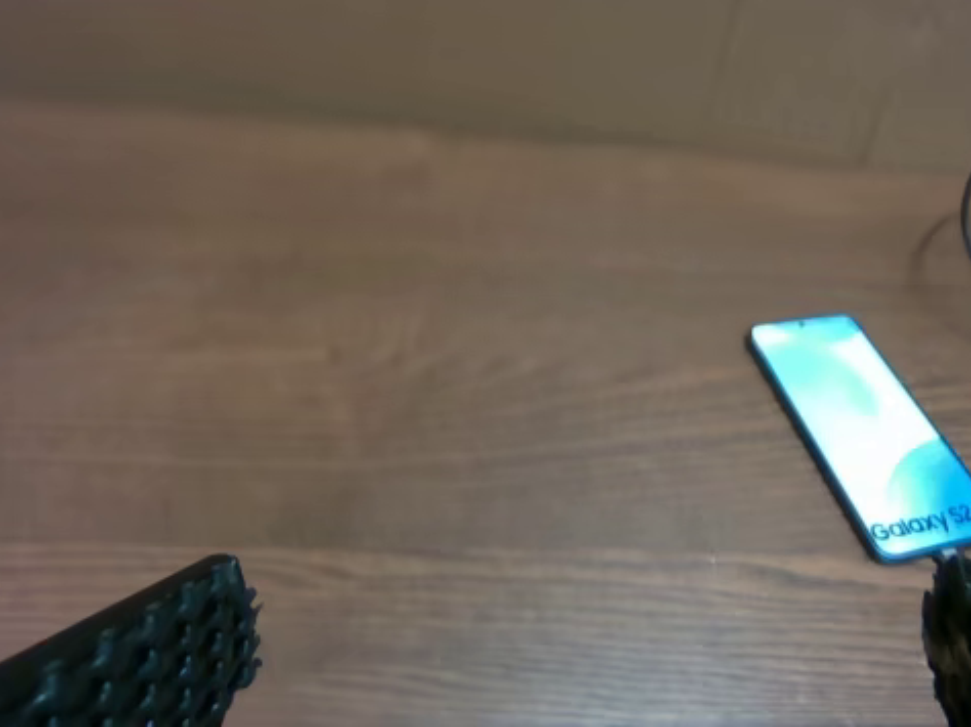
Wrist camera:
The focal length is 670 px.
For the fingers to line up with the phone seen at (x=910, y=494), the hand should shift 17.1 cm to the right.
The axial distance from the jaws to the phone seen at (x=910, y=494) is 20.1 cm.
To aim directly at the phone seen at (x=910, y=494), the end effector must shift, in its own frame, down.
